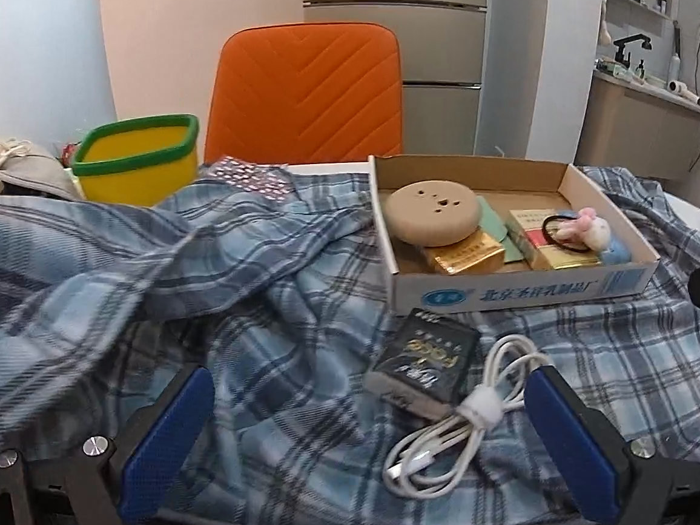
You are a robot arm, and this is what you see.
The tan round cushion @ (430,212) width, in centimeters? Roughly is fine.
8 cm
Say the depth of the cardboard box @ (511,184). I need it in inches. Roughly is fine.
16 in
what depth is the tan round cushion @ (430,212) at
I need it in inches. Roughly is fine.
11 in
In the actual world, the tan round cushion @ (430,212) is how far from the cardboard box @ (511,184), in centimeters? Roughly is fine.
16 cm
